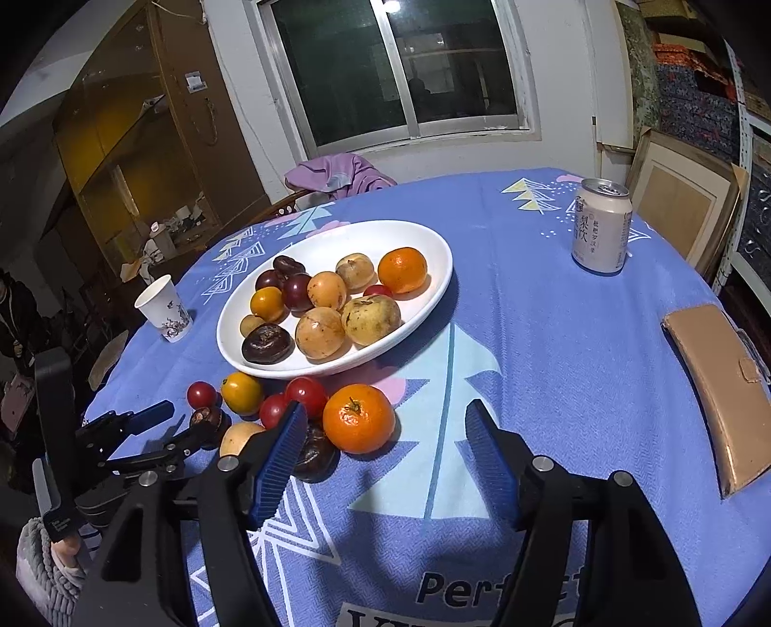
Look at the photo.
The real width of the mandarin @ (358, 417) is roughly 4.4 cm.
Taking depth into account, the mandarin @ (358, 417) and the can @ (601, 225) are 27.2 cm apart.
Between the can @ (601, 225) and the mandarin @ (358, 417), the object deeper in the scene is the can.
